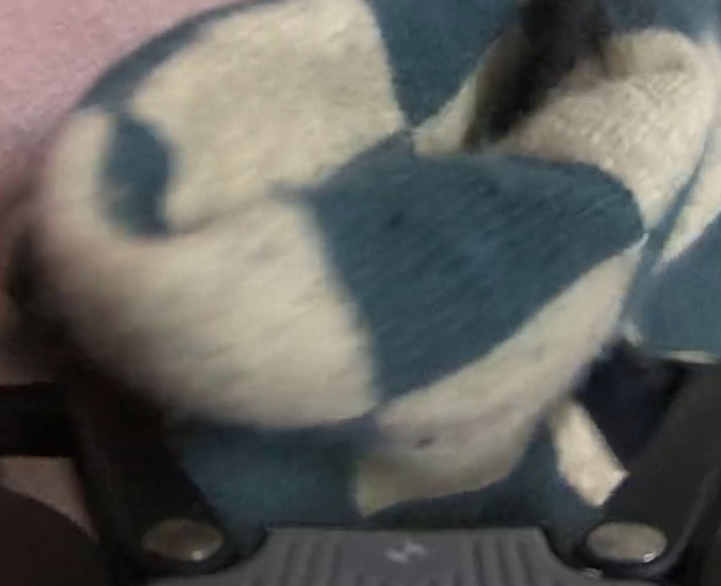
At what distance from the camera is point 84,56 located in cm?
11.6

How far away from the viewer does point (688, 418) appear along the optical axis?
8.4cm

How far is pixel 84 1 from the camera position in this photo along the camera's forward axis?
11.6 cm

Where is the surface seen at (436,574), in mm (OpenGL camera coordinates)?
(6, -25, -63)

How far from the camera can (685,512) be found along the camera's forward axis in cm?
6.8

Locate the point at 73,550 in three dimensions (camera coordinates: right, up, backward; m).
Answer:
(-0.026, -0.024, -0.062)

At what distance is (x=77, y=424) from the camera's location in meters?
0.09

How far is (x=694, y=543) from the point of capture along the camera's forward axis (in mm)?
65

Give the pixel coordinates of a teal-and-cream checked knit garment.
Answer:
(395,135)

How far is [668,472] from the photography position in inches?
2.94

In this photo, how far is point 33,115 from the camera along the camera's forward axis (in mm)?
111
